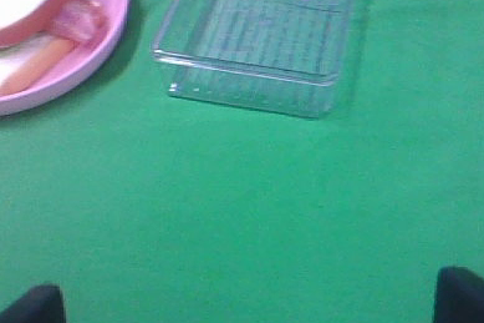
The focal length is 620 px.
<question>What does the bacon near 80,19 measure across?</question>
<answer>30 mm.</answer>
